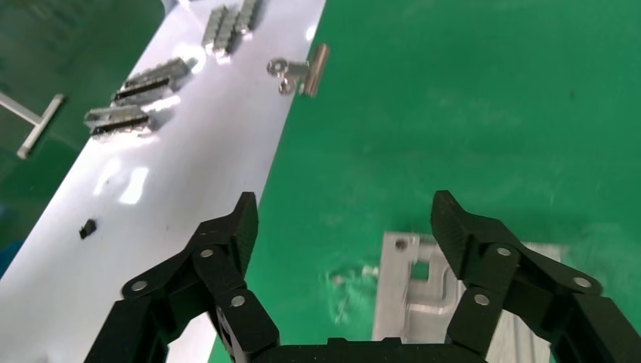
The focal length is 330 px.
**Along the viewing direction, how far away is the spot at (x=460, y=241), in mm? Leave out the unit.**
127

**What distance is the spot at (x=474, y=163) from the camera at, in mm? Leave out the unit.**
237

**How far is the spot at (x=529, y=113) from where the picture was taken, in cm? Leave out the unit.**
24.6

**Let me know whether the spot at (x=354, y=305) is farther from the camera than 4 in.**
yes

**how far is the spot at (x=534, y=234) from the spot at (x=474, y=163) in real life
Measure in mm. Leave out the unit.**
62

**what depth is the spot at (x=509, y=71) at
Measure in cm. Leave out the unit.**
27.0

